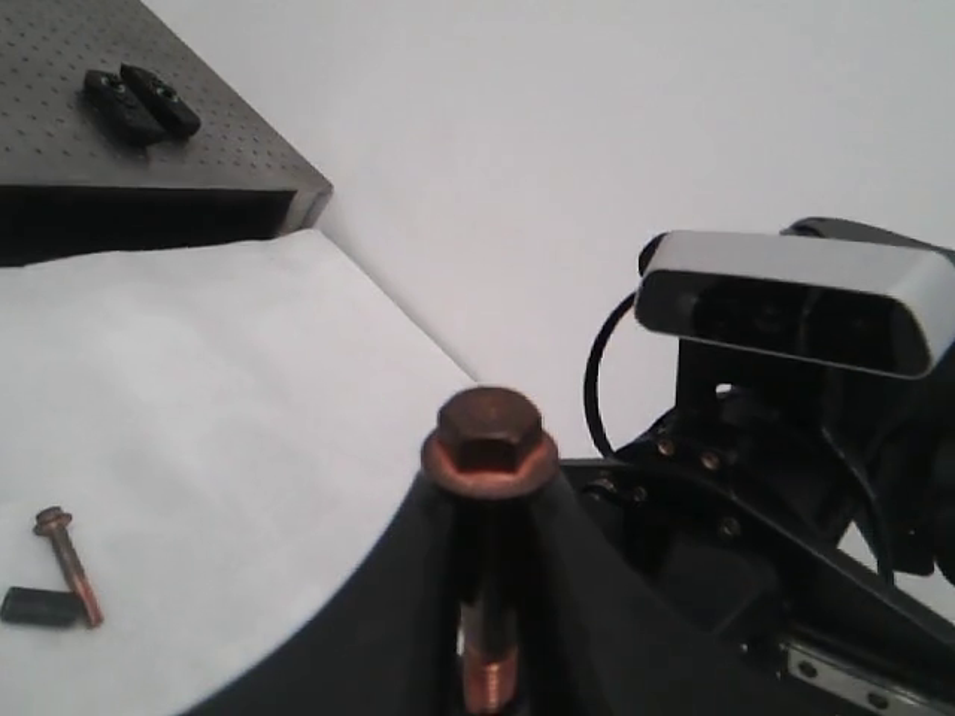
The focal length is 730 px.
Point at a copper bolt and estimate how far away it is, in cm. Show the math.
Position in the image: (51, 521)
Endpoints: (45, 511), (96, 600)
Size in the image = √((96 - 45)² + (600 - 511)²) = 103 px
Actual size ≈ 5.9 cm
Distance from the camera = focal length · actual size / size in the image = 730 · 5.9 / 103 = 41.8 cm
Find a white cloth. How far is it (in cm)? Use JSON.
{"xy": [224, 406], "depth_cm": 59.7}
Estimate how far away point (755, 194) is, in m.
0.679
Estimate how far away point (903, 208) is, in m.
0.625
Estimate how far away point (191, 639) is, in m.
0.440
